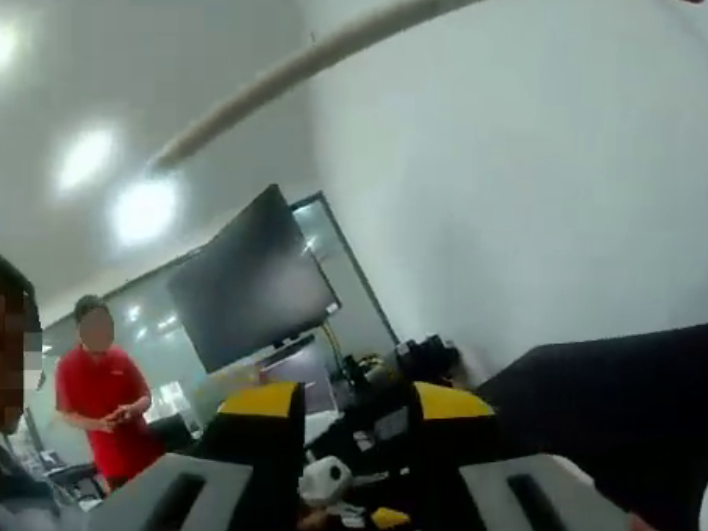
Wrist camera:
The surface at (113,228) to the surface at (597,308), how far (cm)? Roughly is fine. The Euclidean distance from the surface at (113,228) to the surface at (597,308) measures 272 cm.
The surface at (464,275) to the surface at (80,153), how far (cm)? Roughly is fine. The Euclidean distance from the surface at (464,275) to the surface at (80,153) measures 205 cm.
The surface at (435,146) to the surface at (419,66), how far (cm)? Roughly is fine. The Euclidean distance from the surface at (435,146) to the surface at (419,66) measures 27 cm.
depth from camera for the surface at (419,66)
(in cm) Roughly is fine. The surface at (419,66) sits 84 cm from the camera.
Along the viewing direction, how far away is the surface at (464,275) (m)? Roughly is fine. The camera is separated from the surface at (464,275) by 1.23 m.
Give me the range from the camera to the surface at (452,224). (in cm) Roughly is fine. The range from the camera to the surface at (452,224) is 115 cm.
